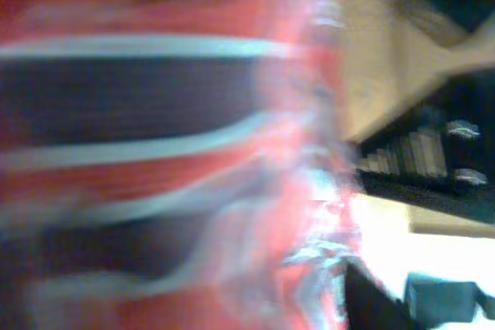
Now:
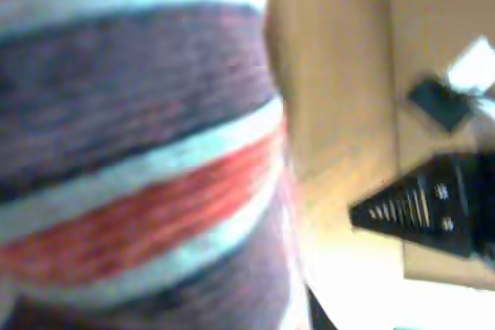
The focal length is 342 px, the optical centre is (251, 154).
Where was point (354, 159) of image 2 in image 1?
[367, 98]
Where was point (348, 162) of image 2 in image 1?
[361, 102]
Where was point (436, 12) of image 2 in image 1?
out of view
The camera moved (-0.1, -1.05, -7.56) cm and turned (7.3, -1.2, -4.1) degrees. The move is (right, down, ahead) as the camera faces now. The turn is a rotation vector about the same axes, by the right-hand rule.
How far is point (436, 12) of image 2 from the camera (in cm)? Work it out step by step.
Same point in image 1: out of view, so can't triangulate
Depth by eye ≈ 72.6 cm
